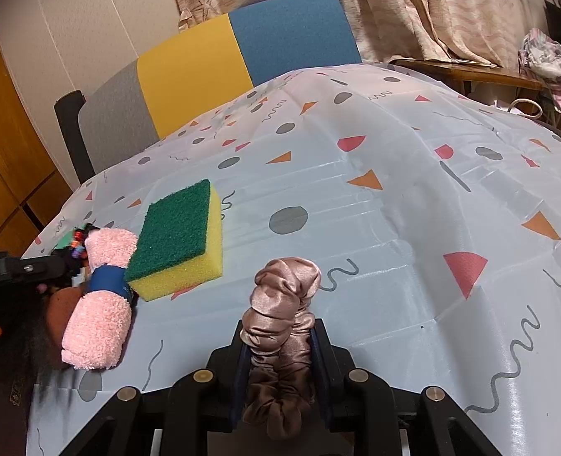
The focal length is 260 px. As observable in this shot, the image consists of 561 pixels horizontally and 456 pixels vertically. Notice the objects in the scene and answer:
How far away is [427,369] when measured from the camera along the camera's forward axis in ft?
0.279

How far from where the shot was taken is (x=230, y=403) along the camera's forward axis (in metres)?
0.061

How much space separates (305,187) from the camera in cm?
22.2

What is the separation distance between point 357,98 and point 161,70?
775 millimetres

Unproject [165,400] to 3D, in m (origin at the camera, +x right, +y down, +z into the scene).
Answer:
(-0.037, 0.053, 0.061)

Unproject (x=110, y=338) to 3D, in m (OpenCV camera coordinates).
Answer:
(-0.110, 0.067, 0.127)

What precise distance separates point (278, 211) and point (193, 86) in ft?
2.528

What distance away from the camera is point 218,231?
199 mm

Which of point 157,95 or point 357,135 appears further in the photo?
point 157,95

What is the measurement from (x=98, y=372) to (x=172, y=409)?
0.440 feet

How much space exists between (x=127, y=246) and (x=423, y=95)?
431 mm

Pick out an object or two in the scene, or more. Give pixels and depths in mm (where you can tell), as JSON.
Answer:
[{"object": "blue band", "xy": [109, 281]}, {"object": "chair", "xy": [239, 62], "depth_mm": 703}, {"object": "brown satin scrunchie", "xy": [283, 298], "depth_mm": 90}]

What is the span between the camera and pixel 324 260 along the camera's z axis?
154 mm

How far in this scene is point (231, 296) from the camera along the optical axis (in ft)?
0.500

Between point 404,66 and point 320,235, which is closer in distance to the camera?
point 320,235

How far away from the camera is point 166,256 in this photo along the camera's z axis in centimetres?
15.9

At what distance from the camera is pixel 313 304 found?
5.20 inches

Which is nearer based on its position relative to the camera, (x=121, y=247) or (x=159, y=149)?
(x=121, y=247)
